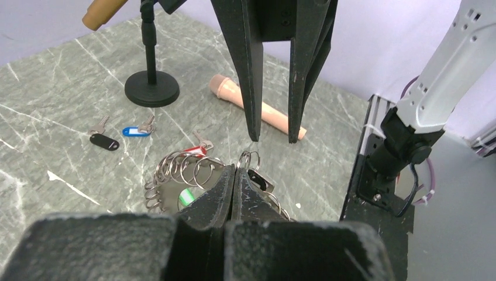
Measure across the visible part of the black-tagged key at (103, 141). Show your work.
Physical size ≈ 5.1 cm
Edge pixels: (90, 136), (118, 148)
Size in the image = √((118 − 90)² + (148 − 136)²) = 30 px
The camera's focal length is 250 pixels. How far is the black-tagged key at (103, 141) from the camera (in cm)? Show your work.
Depth = focal length × physical size / size in the image = 250 × 5.1 / 30 = 42.5 cm
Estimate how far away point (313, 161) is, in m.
0.508
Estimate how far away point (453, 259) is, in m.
0.426
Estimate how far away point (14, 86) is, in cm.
46.9
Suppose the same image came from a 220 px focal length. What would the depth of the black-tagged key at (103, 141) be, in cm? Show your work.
Depth = focal length × physical size / size in the image = 220 × 5.1 / 30 = 37.4 cm
